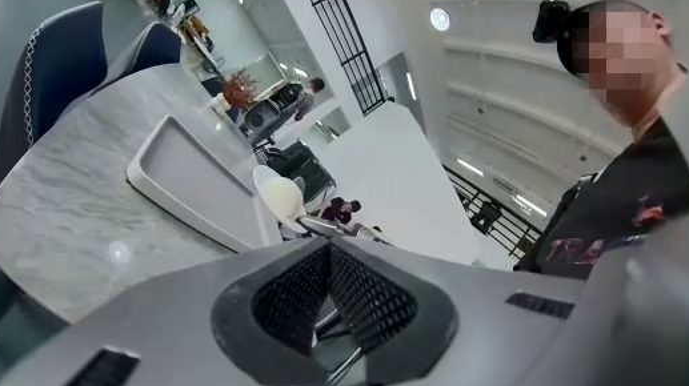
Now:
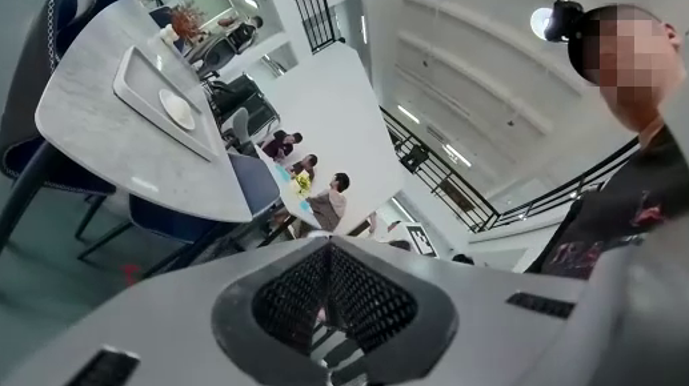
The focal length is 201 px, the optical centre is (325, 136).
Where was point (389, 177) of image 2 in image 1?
[463, 244]
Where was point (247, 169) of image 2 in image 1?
hidden
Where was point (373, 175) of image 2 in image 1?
[444, 241]
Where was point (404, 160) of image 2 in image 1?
[474, 220]
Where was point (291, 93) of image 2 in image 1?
[345, 158]
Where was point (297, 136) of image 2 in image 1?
[355, 204]
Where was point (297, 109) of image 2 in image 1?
[354, 175]
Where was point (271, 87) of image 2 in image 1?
[324, 152]
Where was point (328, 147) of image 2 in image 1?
[391, 215]
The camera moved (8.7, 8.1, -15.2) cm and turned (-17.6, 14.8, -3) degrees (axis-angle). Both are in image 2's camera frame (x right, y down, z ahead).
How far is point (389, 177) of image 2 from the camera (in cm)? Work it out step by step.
In image 1: (463, 244)
Lens distortion: too large to triangulate
Estimated depth ~ 305.2 cm
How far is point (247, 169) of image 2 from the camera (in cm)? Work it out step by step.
In image 1: hidden, so can't triangulate
Estimated depth ~ 97.0 cm
